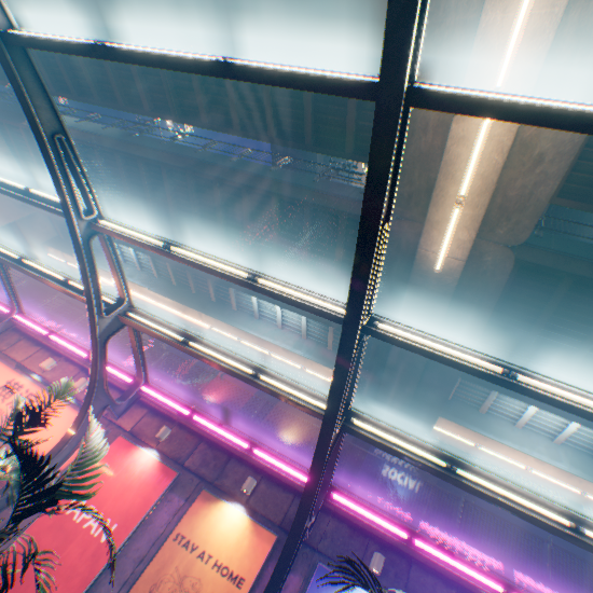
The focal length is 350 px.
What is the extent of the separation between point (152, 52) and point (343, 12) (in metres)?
7.14

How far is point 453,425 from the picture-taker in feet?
55.8

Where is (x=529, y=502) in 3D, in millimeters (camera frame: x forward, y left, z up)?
(6284, -4545, -4019)

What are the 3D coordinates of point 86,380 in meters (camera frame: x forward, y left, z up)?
(13.14, 7.72, -3.13)

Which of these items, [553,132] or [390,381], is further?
[390,381]

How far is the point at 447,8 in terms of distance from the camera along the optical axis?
7.80 meters

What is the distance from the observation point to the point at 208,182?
18422mm

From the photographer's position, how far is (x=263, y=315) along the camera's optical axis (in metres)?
22.7

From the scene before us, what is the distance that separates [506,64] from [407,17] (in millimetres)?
5767

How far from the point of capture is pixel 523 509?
628 centimetres

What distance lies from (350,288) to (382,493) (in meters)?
8.08

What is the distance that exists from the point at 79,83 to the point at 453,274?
21.1 m

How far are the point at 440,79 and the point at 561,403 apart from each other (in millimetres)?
7922

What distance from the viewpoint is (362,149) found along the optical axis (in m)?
13.4

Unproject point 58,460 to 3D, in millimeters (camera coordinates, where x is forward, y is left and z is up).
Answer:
(10164, 6812, -4762)

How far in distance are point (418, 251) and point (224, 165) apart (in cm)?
1216

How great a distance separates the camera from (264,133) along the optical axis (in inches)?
594

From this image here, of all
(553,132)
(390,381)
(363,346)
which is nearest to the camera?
(363,346)

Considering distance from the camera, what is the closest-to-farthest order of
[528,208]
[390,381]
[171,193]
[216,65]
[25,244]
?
1. [216,65]
2. [528,208]
3. [390,381]
4. [171,193]
5. [25,244]

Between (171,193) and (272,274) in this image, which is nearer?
(272,274)

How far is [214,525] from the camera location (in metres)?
9.60

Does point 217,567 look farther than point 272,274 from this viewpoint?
No

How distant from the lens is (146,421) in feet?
40.1
